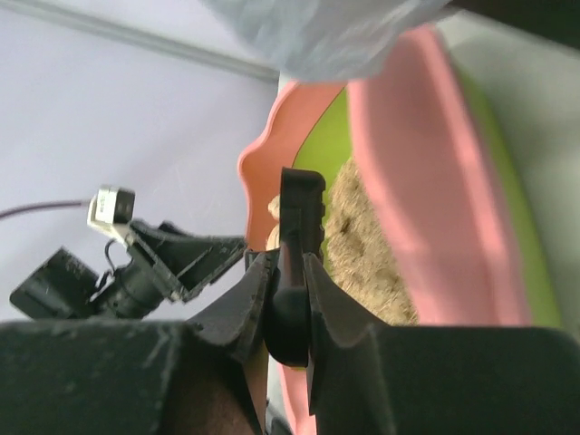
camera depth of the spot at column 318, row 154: 45.5 cm.
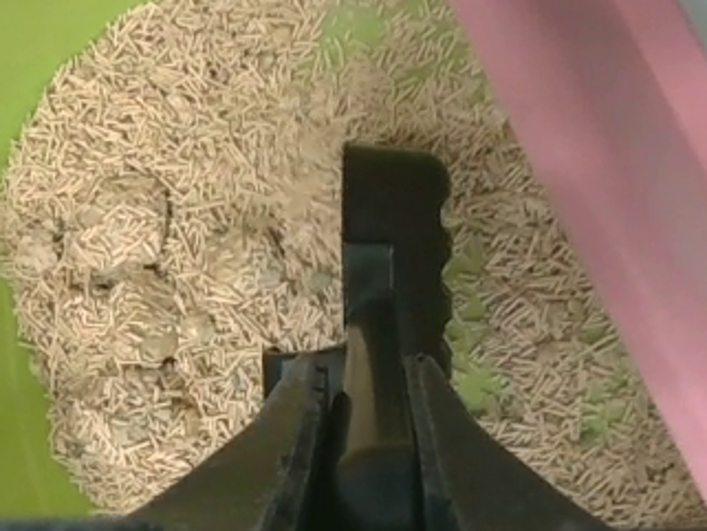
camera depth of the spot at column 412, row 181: 20.4 cm.
